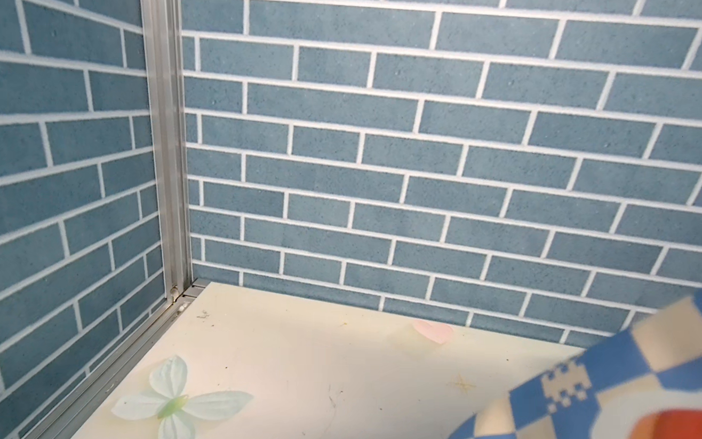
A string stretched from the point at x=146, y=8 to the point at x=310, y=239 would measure 0.321 m.
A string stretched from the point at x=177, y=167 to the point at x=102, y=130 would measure 0.121 m.
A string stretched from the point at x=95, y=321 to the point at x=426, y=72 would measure 0.467 m.
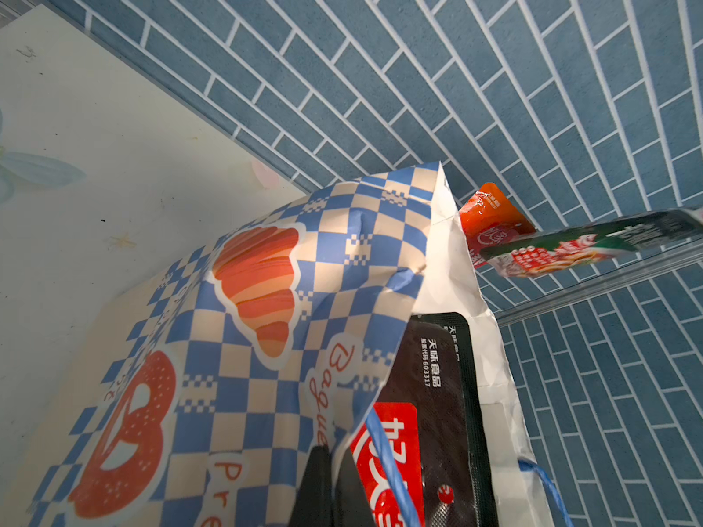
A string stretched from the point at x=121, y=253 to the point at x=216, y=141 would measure 0.237 m.
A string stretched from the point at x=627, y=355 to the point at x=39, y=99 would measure 1.162 m.
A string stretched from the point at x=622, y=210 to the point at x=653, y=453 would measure 0.481 m.
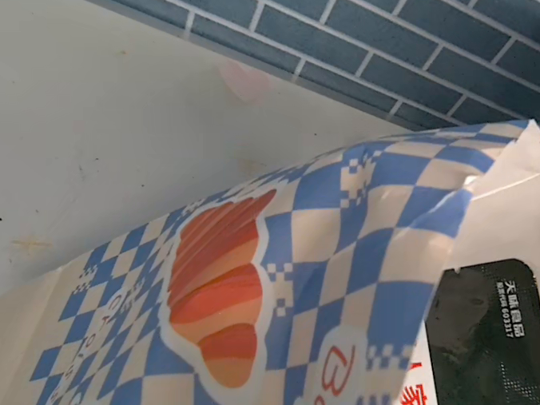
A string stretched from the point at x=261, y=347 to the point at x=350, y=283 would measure 0.030 m.
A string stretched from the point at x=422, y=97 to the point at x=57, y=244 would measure 0.413 m.
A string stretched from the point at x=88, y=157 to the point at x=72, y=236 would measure 0.069 m.
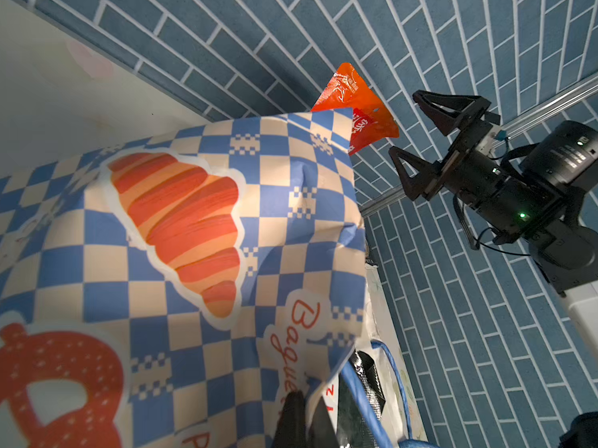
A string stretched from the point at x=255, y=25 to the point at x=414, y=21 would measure 0.275 m.
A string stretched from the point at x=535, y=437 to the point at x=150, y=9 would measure 1.102 m.
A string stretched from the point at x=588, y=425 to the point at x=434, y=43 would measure 0.609 m.
